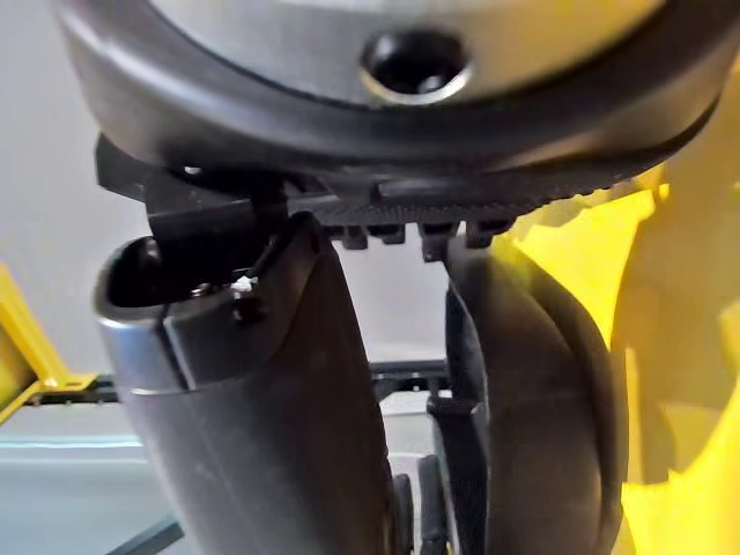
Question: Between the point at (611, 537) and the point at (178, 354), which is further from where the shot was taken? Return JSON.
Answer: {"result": "point at (611, 537)"}

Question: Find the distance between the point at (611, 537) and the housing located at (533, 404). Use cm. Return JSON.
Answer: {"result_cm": 6.0}

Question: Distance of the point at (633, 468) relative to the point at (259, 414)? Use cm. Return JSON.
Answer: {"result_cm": 11.4}

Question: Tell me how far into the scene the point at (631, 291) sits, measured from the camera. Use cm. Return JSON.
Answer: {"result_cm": 10.6}

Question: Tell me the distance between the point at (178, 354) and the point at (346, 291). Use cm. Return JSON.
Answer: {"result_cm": 3.9}

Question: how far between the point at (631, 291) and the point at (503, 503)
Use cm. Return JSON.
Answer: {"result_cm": 7.4}

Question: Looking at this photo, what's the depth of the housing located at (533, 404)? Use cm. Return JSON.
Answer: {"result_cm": 10.3}

